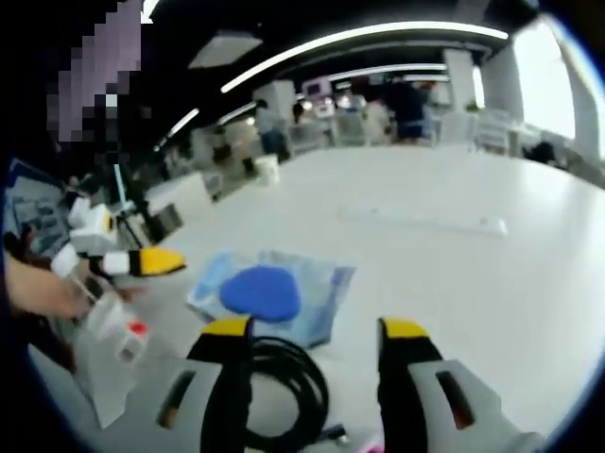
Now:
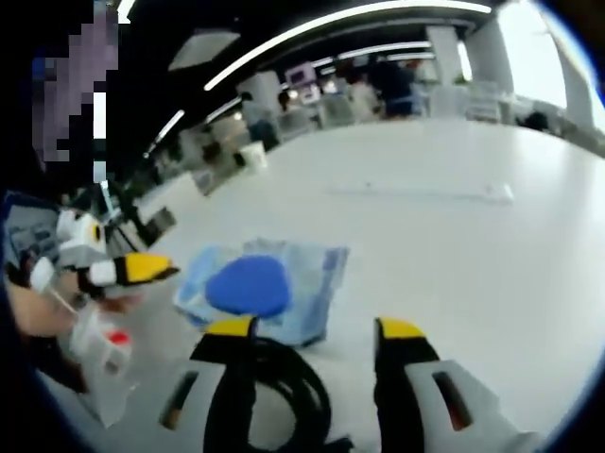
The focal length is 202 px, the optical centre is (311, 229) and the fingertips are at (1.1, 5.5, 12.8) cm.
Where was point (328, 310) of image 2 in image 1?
[334, 318]
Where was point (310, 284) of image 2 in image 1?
[318, 295]
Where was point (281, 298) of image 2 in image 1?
[291, 307]
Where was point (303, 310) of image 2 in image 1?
[311, 316]
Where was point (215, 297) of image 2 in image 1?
[228, 300]
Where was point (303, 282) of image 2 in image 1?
[312, 293]
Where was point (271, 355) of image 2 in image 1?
[279, 353]
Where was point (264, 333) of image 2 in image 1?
[272, 334]
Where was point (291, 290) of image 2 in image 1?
[301, 299]
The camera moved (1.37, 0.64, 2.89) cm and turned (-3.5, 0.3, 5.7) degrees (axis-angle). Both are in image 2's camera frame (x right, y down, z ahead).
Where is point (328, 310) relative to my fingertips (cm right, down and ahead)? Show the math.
Match in image 1: (334, 318)
Lens distortion: too large to triangulate
Depth by eye ~ 13.3 cm
Right of the camera ~ 1.2 cm
Down from the camera ~ 5.7 cm
From the fingertips = (right, down, depth) - fingertips = (1.2, 5.7, 13.3) - (1.1, 5.5, 12.8) = (0.1, 0.2, 0.5) cm
Would closing now pinch that exact spot? maybe
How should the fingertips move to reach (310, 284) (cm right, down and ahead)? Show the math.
Match in image 1: (318, 295)
Lens distortion: small
With the camera's turn undone = (318, 295) rotated by (3.5, -0.3, -5.7) degrees = (323, 281)
Disparity in x = 323 - 310 = 13 px
Pixels from centre = 323 - 311 = 12 px
Depth = (focal length * move right - pixels from centre * move ahead) / disparity = (202 * 1.37 - 12 * 2.89) / 13 = (276.74 - 34.68) / 13 = 242.06 / 13 = 18.6 cm
Right of the camera = (x - centre x) * depth / focal length = (310 - 311) * 18.6 / 202 = -0.1 cm
Down from the camera = (y - centre y) * depth / focal length = (284 - 229) * 18.6 / 202 = 5.1 cm
From the fingertips = (right, down, depth) - fingertips = (-0.1, 5.1, 18.6) - (1.1, 5.5, 12.8) = (-1.2, -0.4, 5.8) cm
Would closing now pinch that exact spot? no
